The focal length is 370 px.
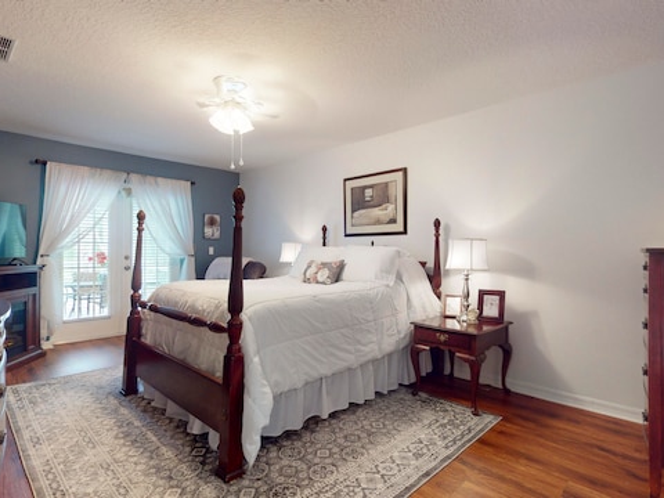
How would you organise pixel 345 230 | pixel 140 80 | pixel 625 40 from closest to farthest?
pixel 625 40
pixel 140 80
pixel 345 230

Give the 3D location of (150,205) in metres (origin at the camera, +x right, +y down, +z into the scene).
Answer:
(-2.49, -0.60, 5.11)

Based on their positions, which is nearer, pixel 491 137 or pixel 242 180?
pixel 491 137

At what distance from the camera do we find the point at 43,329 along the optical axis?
4.27 meters

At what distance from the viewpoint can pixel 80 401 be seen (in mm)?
2782

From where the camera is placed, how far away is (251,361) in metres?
1.97

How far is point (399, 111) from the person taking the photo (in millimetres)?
3382

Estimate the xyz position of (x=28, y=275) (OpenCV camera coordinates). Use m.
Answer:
(-3.23, 0.29, 3.96)

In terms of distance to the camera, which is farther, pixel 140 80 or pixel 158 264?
pixel 158 264

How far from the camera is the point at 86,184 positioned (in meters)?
4.54

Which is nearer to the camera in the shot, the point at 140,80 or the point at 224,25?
the point at 224,25

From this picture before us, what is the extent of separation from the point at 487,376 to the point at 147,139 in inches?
170

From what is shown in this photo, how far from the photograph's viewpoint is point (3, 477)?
6.12ft

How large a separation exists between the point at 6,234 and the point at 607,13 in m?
5.32

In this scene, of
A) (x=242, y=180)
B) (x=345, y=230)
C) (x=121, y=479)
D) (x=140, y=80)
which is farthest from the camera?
(x=242, y=180)

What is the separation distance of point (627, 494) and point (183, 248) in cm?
517

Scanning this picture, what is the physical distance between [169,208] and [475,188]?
4.05m

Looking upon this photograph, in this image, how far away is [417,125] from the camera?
3.76 metres

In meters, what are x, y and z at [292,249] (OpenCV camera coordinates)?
(-0.51, 0.01, 4.81)

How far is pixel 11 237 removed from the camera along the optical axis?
3.93 m

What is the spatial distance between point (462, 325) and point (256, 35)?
2442mm

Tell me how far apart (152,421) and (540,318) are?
9.72 feet

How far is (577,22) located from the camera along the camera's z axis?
81.3 inches
